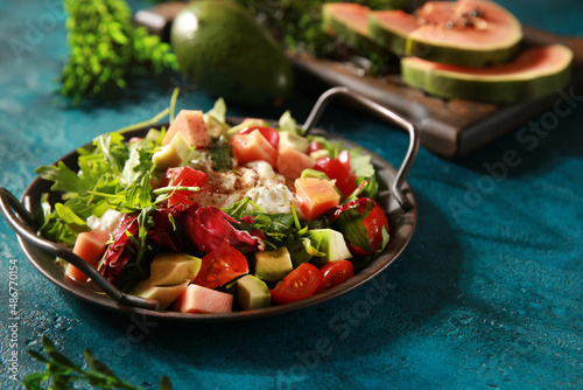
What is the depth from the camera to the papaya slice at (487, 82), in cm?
63.5
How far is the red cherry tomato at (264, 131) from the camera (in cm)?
53.8
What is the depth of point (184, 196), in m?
0.485
